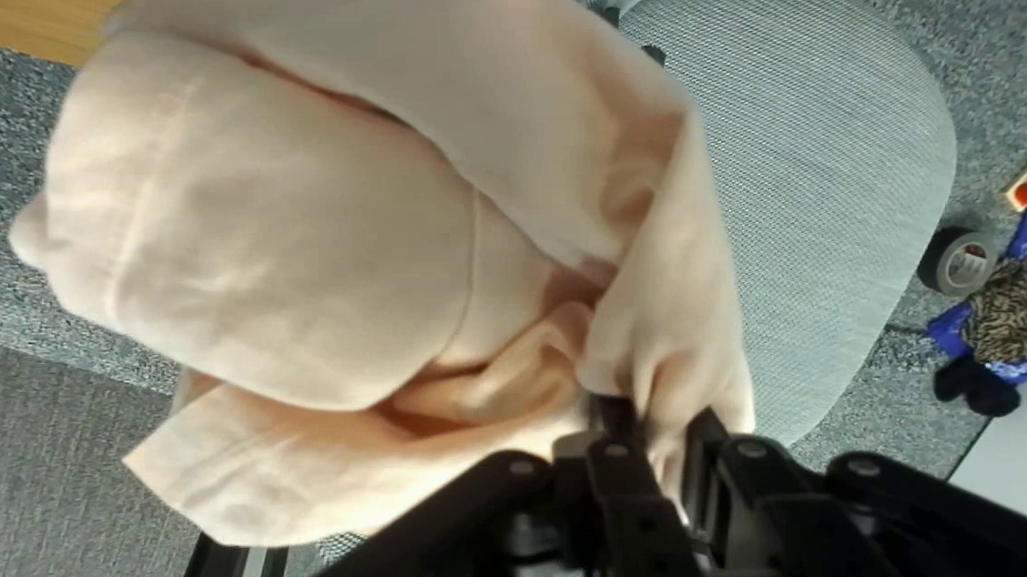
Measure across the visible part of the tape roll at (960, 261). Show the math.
True span ≈ 13.6 cm
Edges: (947, 295), (969, 229)
Span in the image = √((969 - 947)² + (295 - 229)²) = 70 px
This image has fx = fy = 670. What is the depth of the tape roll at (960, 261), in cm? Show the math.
Depth = focal length · true span / span in the image = 670 · 13.6 / 70 = 130.2 cm
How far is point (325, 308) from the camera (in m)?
0.161
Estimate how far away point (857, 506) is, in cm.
11.5
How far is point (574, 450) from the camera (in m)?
0.138
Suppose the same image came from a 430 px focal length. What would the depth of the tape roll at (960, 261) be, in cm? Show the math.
Depth = focal length · true span / span in the image = 430 · 13.6 / 70 = 83.5 cm
